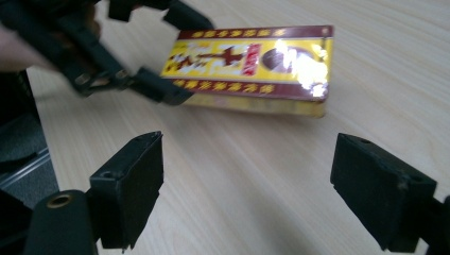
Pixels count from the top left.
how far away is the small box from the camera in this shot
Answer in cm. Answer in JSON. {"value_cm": 15.6}
